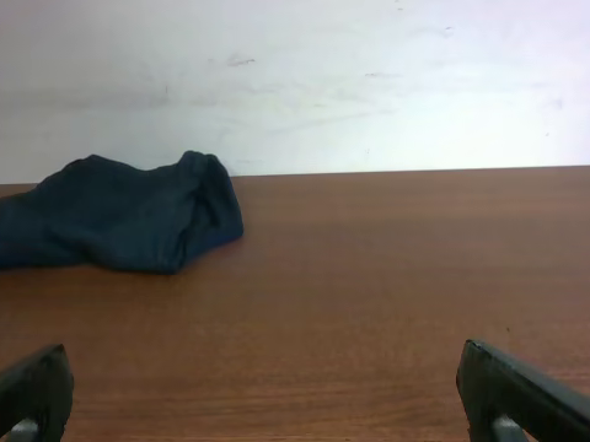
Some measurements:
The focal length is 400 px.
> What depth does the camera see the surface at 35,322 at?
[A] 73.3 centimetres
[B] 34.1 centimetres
B
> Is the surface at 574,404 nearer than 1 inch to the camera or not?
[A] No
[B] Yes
A
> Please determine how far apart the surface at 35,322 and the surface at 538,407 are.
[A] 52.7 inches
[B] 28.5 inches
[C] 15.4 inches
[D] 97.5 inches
C
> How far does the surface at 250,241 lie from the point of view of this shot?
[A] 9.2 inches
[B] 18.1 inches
B
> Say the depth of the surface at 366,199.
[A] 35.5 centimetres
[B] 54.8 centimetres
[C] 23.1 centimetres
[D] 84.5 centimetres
B
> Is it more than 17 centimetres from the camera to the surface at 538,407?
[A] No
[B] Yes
A
